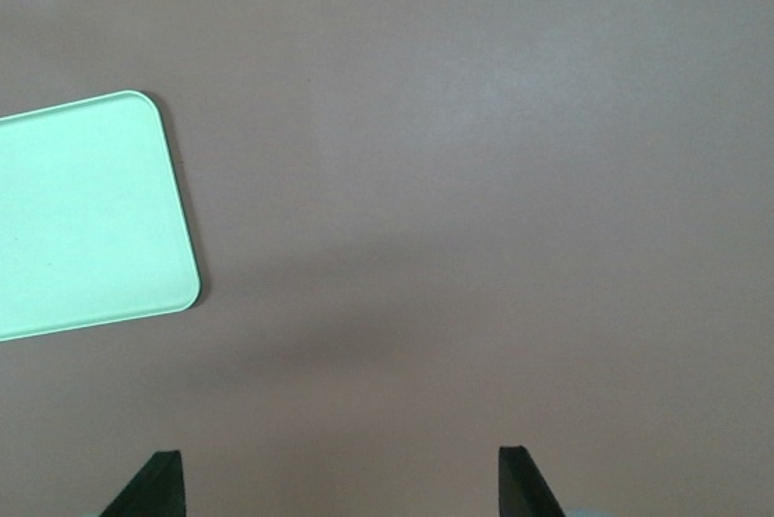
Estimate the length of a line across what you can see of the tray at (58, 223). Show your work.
Real size ≈ 26.8 cm
Edge pixels: (32, 112), (68, 328)
Apparent size = √((68 − 32)² + (328 − 112)²) = 219 px
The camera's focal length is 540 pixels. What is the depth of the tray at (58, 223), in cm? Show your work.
Depth = focal length × real size ÷ apparent size = 540 × 26.8 ÷ 219 = 66.1 cm
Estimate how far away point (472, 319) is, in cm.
63.5
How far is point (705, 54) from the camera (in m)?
0.561
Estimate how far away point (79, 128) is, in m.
0.631
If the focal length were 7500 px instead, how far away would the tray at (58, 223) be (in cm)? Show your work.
Depth = focal length × real size ÷ apparent size = 7500 × 26.8 ÷ 219 = 917.8 cm
